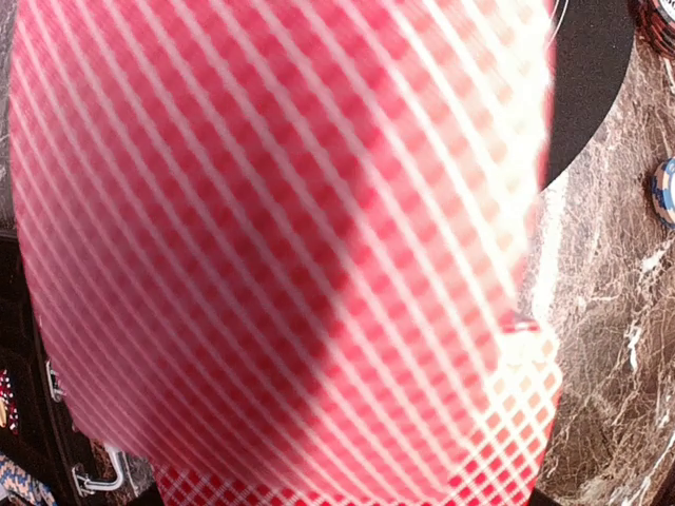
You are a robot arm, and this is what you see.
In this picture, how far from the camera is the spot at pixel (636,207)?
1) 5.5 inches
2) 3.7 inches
1
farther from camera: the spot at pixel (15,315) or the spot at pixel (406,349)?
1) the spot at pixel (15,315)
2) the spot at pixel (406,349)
1
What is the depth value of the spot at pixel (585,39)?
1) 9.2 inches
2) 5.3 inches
2
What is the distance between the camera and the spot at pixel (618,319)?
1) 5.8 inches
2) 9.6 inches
1
